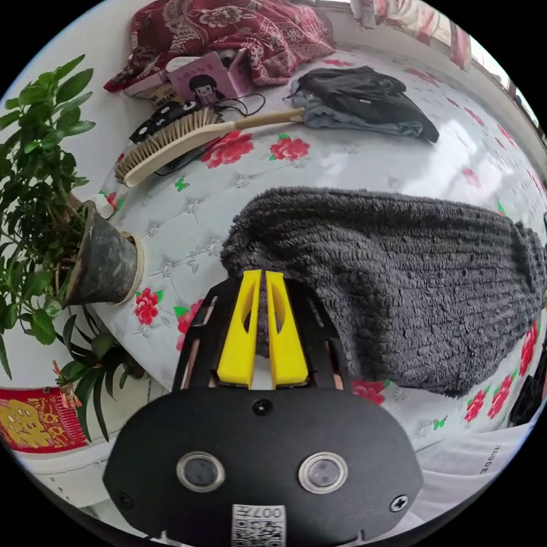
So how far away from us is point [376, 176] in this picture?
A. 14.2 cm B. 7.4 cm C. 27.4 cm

C

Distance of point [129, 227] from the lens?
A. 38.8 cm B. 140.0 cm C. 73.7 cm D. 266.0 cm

A

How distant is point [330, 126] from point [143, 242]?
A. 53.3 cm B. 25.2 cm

A

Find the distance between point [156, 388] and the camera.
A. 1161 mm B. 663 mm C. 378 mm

A

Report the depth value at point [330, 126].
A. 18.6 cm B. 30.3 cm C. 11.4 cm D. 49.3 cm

B

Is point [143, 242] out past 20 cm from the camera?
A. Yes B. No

A

